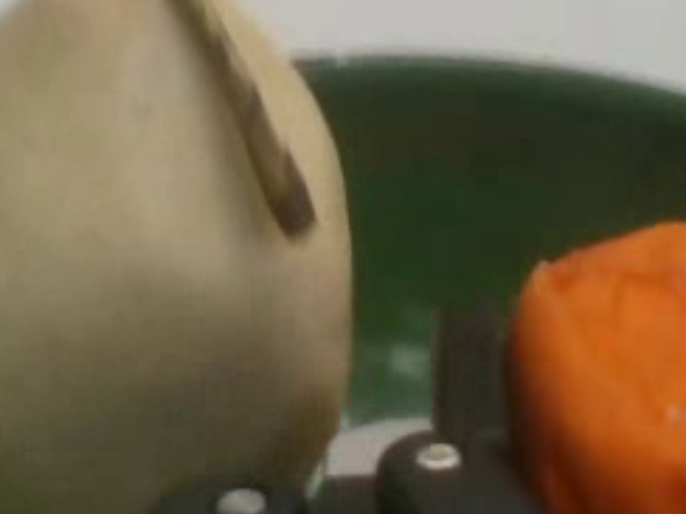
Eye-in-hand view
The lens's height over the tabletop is 207 millimeters.
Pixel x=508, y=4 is 0 millimeters above the tabletop.
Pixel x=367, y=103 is 29 millimeters above the tabletop.
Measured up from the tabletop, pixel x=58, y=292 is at 65 millimeters.
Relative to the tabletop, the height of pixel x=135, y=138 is 80 millimeters.
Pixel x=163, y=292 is 65 millimeters above the tabletop.
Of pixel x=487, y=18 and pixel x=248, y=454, pixel x=248, y=454 is higher.
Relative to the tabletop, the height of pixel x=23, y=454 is 43 millimeters.
